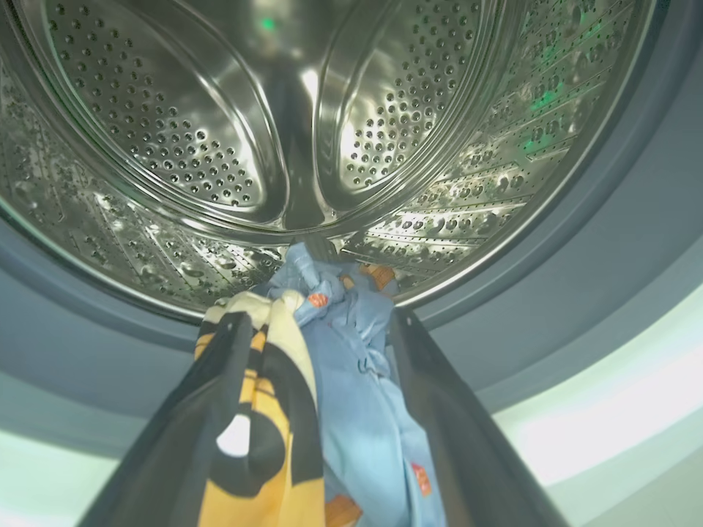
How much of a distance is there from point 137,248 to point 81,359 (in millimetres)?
241

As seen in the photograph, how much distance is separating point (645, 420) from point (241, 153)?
1.399 ft

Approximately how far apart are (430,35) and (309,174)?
205mm

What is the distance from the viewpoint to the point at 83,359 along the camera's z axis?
0.471 feet

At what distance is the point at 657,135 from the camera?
0.519 feet

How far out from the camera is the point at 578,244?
0.18m

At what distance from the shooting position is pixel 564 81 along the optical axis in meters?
0.33

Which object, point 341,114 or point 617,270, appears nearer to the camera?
point 617,270

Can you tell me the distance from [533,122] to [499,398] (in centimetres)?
30.0

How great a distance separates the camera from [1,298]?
0.13 m

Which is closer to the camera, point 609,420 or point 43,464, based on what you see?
point 43,464

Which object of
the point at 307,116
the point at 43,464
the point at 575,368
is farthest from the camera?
the point at 307,116

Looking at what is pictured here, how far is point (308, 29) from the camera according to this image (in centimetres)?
34.0

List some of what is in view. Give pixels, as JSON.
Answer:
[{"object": "steel drum", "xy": [192, 146]}, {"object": "garment", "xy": [359, 410]}]

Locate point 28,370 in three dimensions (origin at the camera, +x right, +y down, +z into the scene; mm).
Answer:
(-117, 39, 121)

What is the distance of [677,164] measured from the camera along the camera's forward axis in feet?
0.48

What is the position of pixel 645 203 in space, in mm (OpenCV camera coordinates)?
(126, -26, 158)

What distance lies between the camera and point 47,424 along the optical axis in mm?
113
